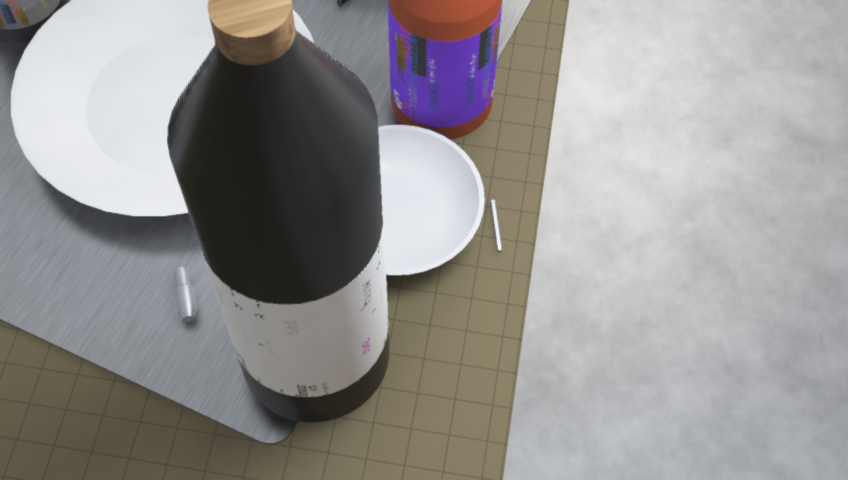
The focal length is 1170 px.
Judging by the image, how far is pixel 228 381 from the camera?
68.0cm

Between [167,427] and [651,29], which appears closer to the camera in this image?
[167,427]

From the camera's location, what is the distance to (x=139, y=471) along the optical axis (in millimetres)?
656

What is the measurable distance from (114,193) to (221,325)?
11.0cm

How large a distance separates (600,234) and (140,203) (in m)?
0.90

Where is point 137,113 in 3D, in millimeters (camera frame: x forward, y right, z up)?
(767, -188, 83)

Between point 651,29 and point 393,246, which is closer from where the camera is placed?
point 393,246

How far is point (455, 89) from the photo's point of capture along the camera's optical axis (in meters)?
0.71

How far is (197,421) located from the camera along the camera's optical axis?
67.0 centimetres

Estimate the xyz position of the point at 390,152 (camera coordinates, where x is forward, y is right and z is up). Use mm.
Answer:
(747, -21, 56)

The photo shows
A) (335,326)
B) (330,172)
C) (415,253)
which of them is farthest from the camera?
(415,253)

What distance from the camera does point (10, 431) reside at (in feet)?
2.19

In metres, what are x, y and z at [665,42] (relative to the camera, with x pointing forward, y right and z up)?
(1.672, 0.346, 0.283)

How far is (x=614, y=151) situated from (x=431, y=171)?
0.88 m

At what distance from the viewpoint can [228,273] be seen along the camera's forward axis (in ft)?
1.71

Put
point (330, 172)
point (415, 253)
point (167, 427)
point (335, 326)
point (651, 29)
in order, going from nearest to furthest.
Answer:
1. point (330, 172)
2. point (335, 326)
3. point (167, 427)
4. point (415, 253)
5. point (651, 29)

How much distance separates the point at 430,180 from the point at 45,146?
244mm

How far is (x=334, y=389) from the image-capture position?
0.63 m

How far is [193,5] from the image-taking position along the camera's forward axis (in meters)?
0.80

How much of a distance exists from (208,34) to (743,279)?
90.6 cm

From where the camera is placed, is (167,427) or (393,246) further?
(393,246)

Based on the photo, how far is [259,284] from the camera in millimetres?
517

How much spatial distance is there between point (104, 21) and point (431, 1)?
26.1 cm
